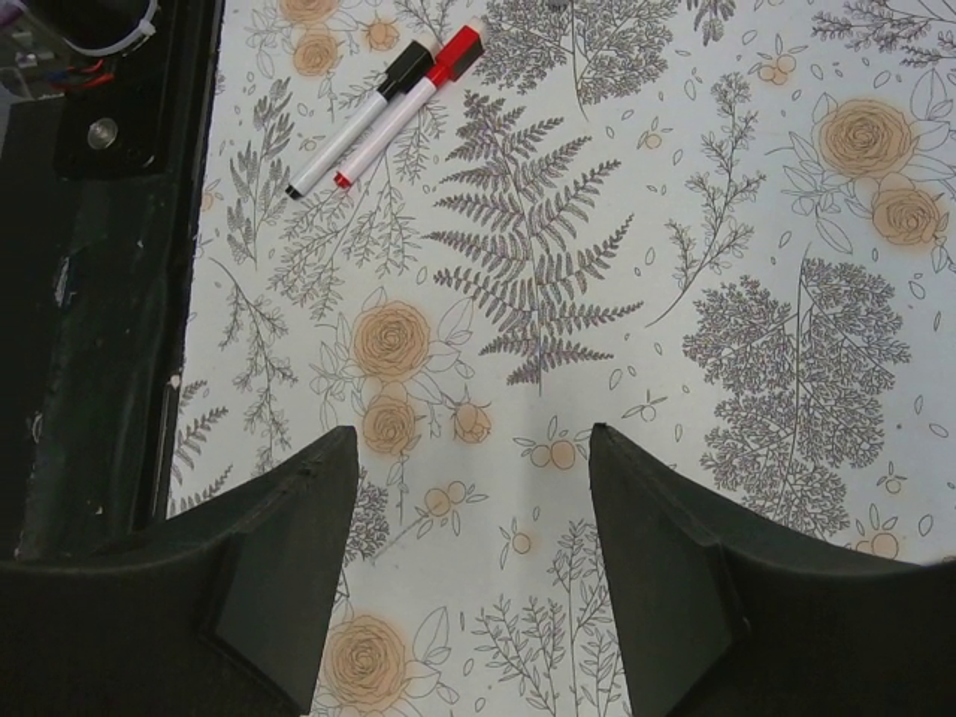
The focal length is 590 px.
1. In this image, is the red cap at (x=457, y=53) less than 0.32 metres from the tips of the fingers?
Yes.
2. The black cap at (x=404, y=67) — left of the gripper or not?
Yes.
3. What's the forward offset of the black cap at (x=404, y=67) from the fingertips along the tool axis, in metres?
0.229 metres.
